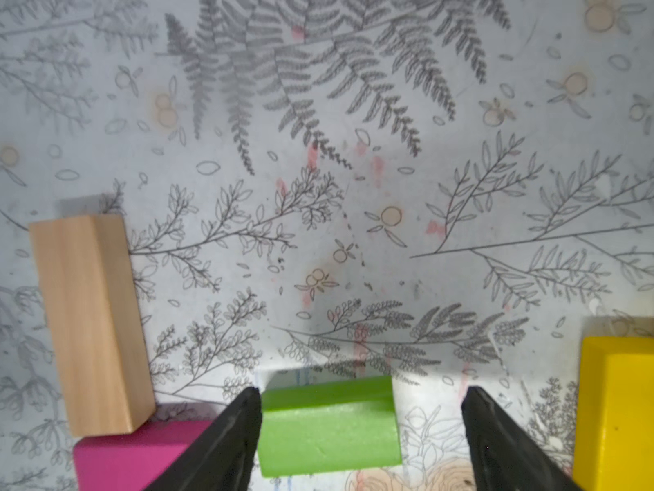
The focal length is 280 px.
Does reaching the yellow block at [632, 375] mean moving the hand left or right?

Right.

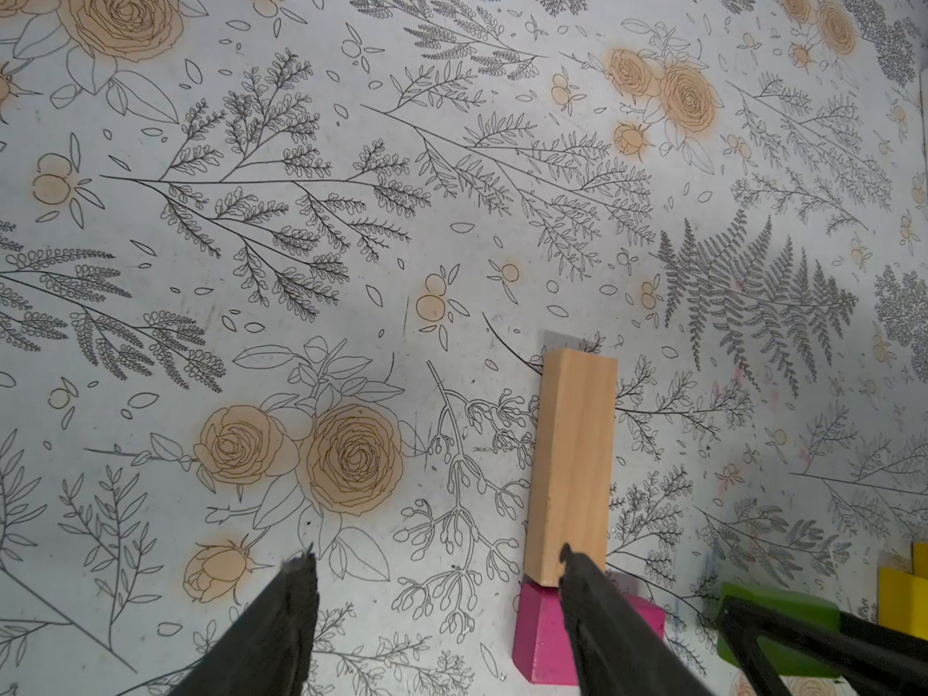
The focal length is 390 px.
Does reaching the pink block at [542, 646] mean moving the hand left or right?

Right.

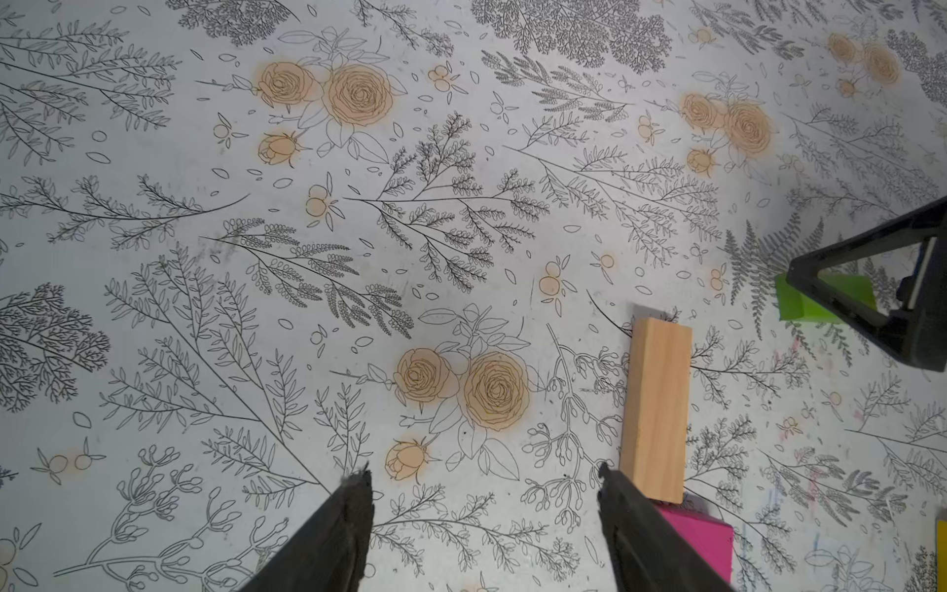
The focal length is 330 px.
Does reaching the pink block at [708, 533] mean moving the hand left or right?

Right.

